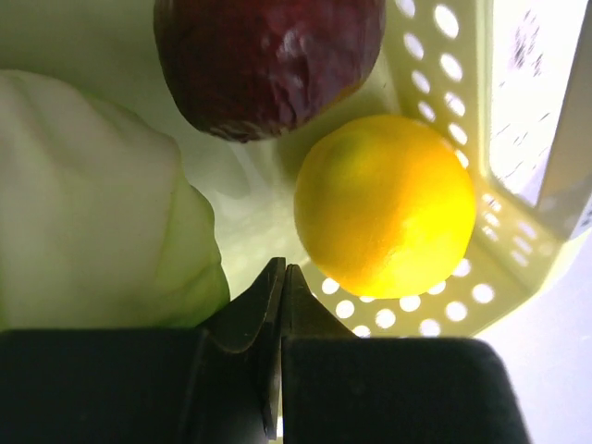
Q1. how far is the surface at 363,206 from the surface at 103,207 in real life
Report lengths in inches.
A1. 3.0 in.

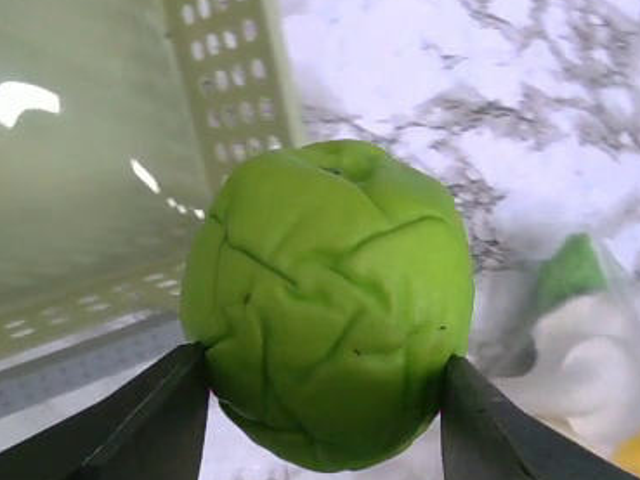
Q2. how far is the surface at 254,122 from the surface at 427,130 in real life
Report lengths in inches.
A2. 6.0 in.

